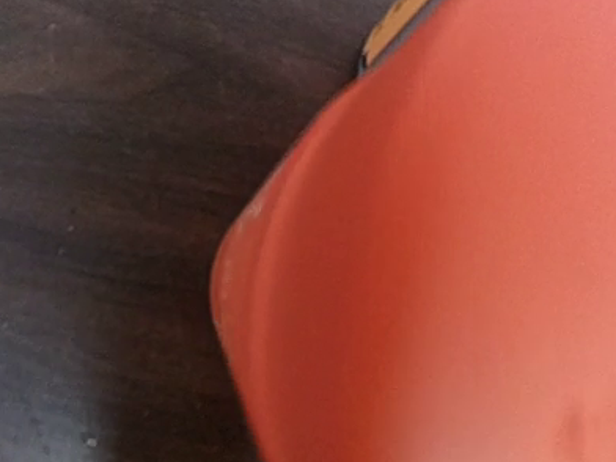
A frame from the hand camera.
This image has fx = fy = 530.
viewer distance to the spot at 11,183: 11.1 centimeters
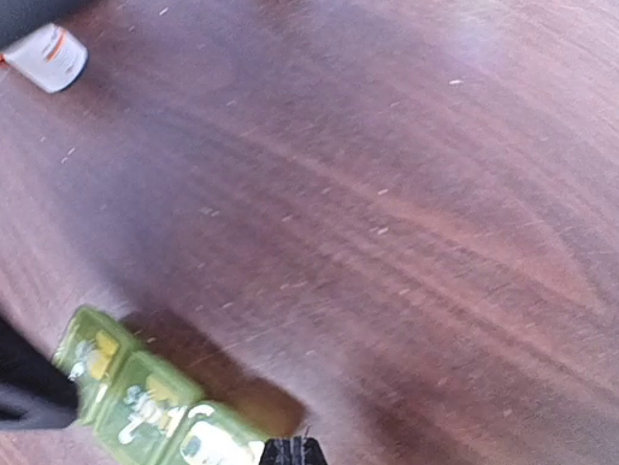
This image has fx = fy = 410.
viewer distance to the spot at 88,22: 21.1 centimeters
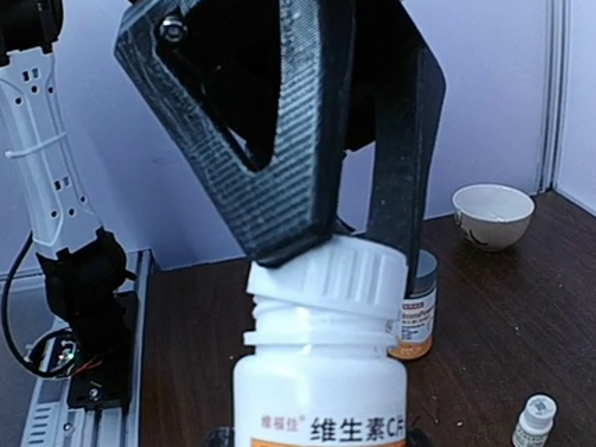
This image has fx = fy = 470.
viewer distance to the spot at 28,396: 44.5 centimeters
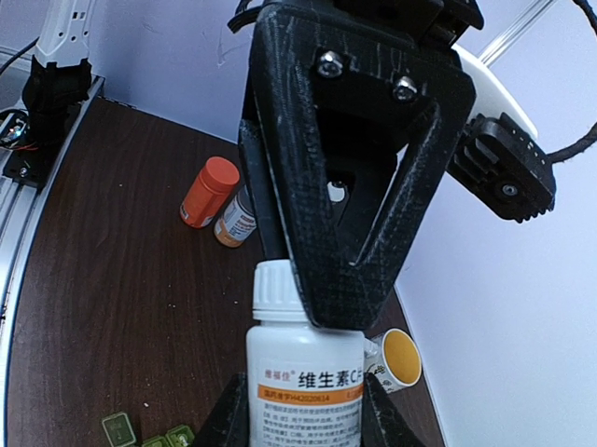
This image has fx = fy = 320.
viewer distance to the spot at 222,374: 35.5 centimeters
